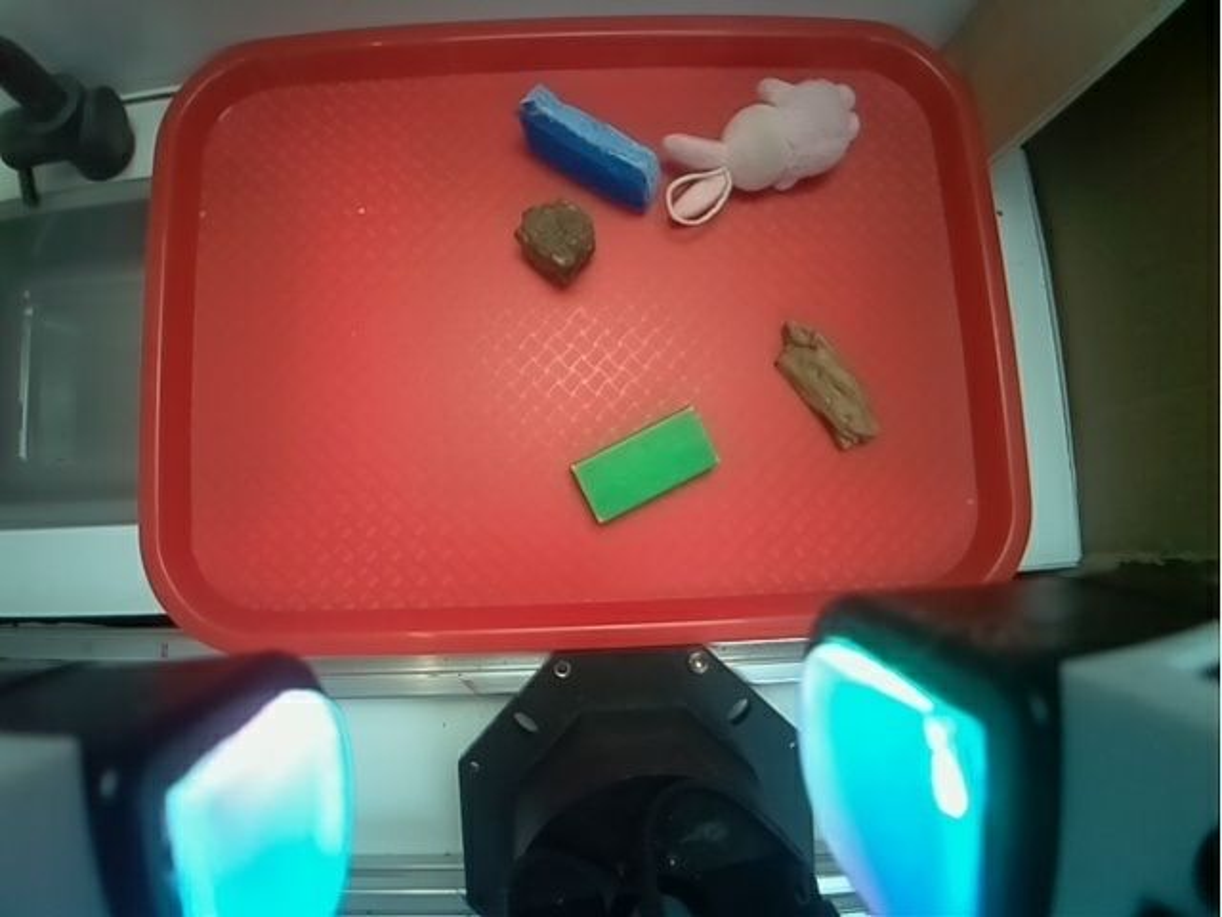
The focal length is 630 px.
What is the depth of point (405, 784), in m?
0.290
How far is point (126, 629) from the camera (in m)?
0.297
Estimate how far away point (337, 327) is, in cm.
29.8
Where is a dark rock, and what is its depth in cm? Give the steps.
Location: (556, 241)
Opposite edges: (527, 209), (585, 267)
Span in pixels = √((585 - 527)² + (267 - 209)²) = 82 px
Real span ≈ 3.6 cm
Distance = focal length × real span / span in pixels = 630 × 3.6 / 82 = 27.7 cm
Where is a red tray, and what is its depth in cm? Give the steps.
Location: (384, 575)
Opposite edges: (143, 351), (1007, 317)
Span in pixels = √((1007 - 143)² + (351 - 317)²) = 865 px
Real span ≈ 41.4 cm
Distance = focal length × real span / span in pixels = 630 × 41.4 / 865 = 30.2 cm
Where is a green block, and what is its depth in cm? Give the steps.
Location: (648, 465)
Opposite edges: (585, 496), (708, 433)
Span in pixels = √((708 - 585)² + (496 - 433)²) = 138 px
Real span ≈ 6.3 cm
Distance = focal length × real span / span in pixels = 630 × 6.3 / 138 = 28.8 cm
